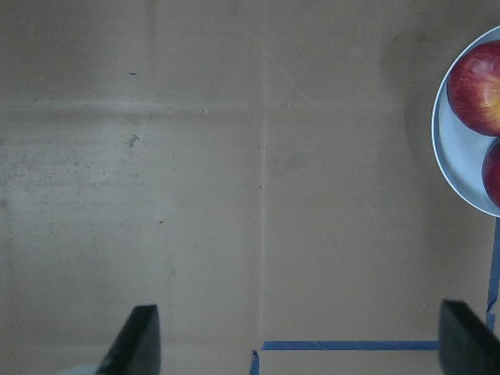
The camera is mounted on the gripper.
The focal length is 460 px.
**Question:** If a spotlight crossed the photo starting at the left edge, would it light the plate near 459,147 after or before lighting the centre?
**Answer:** after

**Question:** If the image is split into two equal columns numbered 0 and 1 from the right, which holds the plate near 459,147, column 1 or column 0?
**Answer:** column 0

